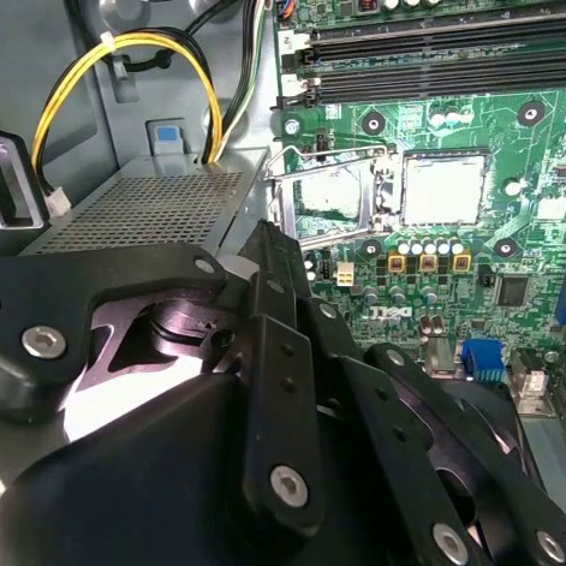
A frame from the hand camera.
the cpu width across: 40 mm
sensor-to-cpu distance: 255 mm
